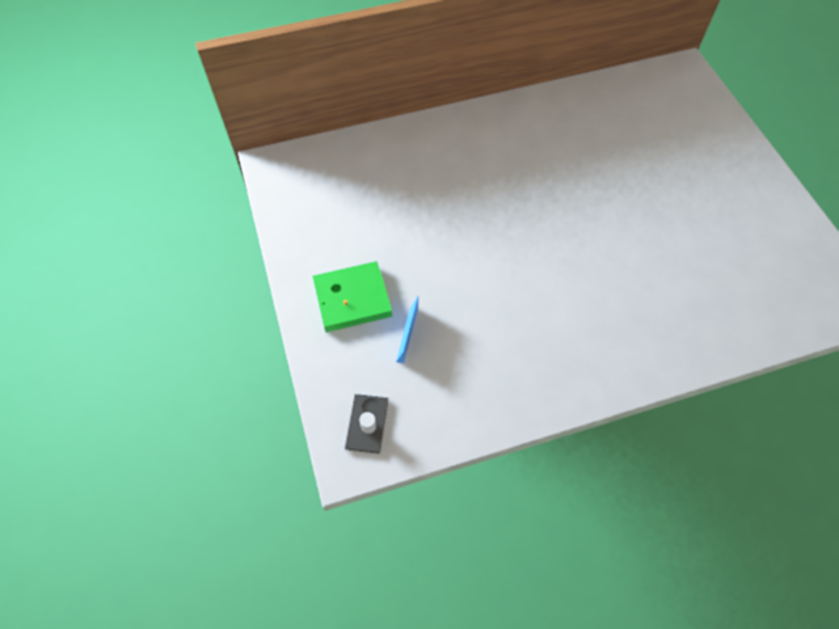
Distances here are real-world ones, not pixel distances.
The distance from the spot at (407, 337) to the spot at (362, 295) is 4.9 inches.
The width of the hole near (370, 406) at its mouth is 1.1 inches.
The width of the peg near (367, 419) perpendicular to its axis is 0.9 inches.
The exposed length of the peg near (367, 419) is 1.3 inches.
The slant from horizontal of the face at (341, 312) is 0°.
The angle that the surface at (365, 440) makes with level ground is 0°.
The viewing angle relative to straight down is 29°.
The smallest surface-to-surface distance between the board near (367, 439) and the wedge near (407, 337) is 2.7 inches.
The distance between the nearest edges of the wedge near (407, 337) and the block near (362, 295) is 1.0 inches.
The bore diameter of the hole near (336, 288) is 0.8 inches.
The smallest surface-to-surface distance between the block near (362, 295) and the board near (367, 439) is 5.0 inches.
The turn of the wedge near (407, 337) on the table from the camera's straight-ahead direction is 13°.
